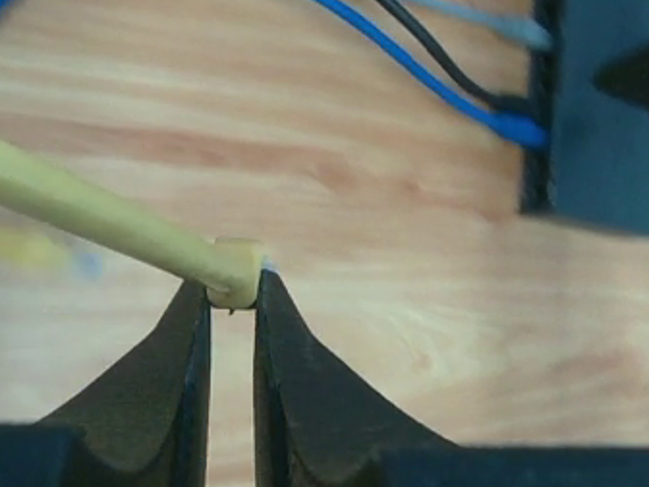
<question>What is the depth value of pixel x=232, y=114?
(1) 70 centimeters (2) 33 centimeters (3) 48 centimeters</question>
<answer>(2) 33 centimeters</answer>
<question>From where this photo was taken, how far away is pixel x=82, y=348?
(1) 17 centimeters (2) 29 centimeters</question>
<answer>(2) 29 centimeters</answer>
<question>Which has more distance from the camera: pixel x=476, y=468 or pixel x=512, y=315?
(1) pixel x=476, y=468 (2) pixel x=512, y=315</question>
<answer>(2) pixel x=512, y=315</answer>
